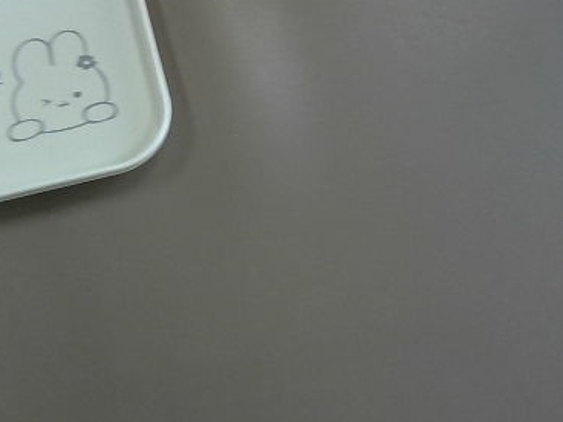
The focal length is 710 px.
Comparing pixel [25, 95] and pixel [115, 410], the smaller distance from the camera belongs to pixel [115, 410].
The camera sees pixel [117, 179] at a depth of 14.5in.
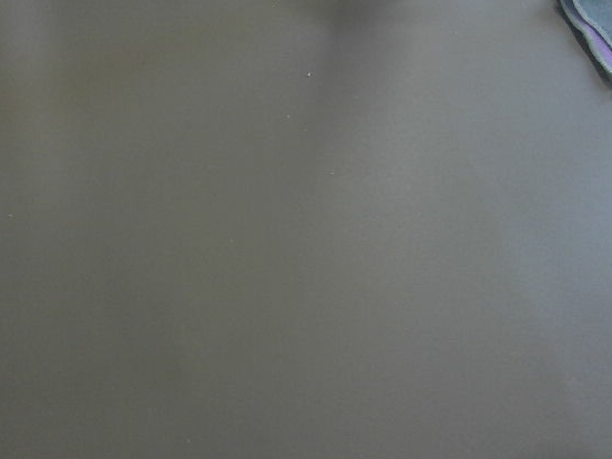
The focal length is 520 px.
Comparing pixel [75, 313] and pixel [161, 92], the smaller distance from the camera belongs to pixel [75, 313].
The camera sees pixel [232, 287] at a depth of 13.6in.
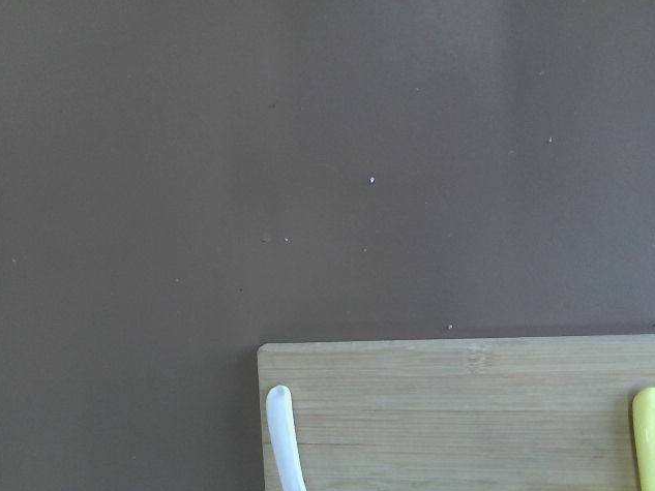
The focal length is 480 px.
Comparing pixel [477, 88] and pixel [45, 47], the smaller distance from the camera belongs to pixel [477, 88].
The camera sees pixel [275, 205] at a depth of 13.2in.
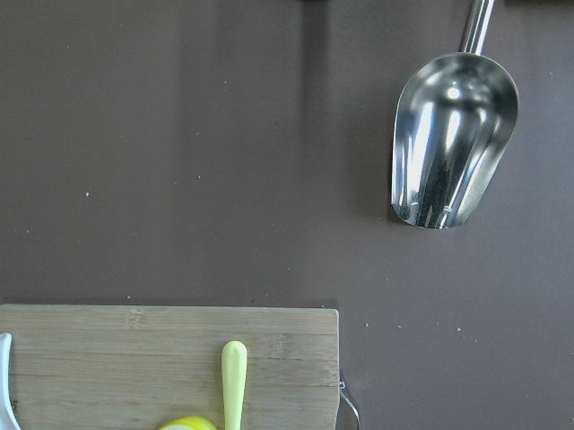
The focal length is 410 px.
The camera sees pixel [211, 296] at a depth of 15.5in.
